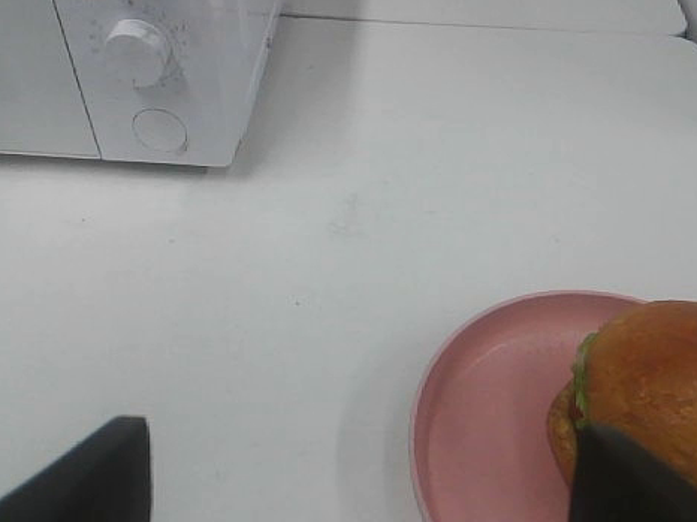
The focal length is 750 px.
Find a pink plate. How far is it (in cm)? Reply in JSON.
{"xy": [491, 486], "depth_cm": 36.1}
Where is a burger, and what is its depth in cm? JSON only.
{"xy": [696, 380], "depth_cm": 29.3}
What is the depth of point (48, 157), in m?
0.541
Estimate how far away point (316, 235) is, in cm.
49.3
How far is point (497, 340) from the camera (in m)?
0.413
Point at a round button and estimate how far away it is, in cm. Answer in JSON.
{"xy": [157, 127], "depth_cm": 50.3}
